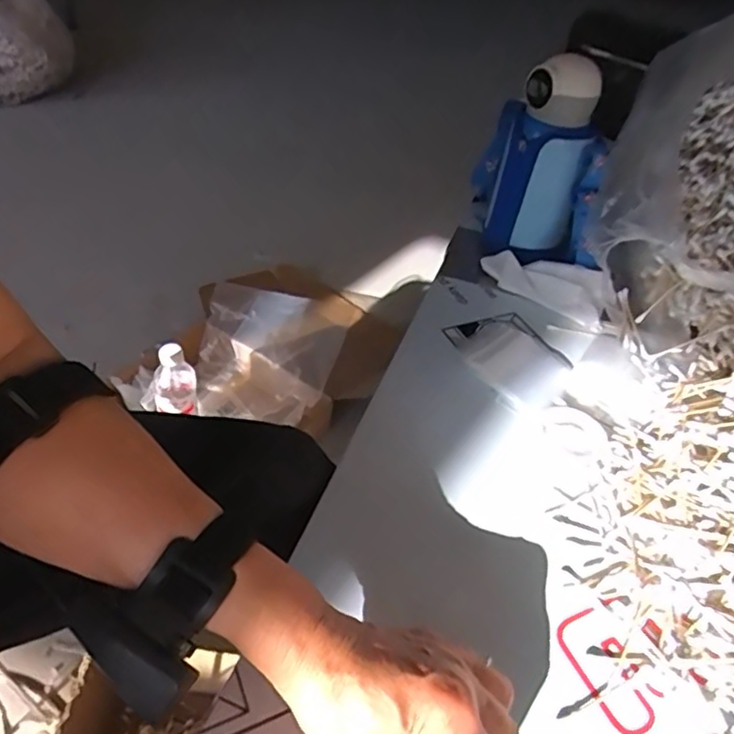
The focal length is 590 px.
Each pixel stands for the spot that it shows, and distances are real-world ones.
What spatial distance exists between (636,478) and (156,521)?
349 millimetres

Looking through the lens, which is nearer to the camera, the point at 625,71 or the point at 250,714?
the point at 250,714

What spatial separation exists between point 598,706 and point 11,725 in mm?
687

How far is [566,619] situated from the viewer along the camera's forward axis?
0.38m

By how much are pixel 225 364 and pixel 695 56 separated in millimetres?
845

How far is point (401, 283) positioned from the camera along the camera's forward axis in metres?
1.46

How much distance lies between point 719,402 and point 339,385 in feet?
2.11

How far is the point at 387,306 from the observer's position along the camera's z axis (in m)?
1.36

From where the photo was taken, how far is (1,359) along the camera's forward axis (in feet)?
0.86

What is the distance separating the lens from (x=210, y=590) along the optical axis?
0.27 metres

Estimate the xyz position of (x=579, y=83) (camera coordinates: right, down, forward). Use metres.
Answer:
(0.201, -0.269, 0.557)

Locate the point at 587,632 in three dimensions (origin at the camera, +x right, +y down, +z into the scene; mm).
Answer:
(139, 168, 371)

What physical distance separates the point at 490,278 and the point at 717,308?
0.22 meters

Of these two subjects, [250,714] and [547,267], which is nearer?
[250,714]

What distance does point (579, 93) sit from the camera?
566 mm

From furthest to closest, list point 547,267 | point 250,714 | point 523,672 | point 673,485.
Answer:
point 547,267
point 673,485
point 523,672
point 250,714

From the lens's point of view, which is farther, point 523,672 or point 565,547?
point 565,547

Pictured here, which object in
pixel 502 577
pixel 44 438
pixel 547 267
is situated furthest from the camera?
pixel 547 267

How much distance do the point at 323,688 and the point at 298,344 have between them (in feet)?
2.80

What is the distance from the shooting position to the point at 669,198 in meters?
0.53

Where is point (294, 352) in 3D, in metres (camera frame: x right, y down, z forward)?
(-0.133, -0.026, 1.070)

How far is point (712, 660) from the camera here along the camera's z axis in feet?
1.16

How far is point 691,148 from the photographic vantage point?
58.3 centimetres
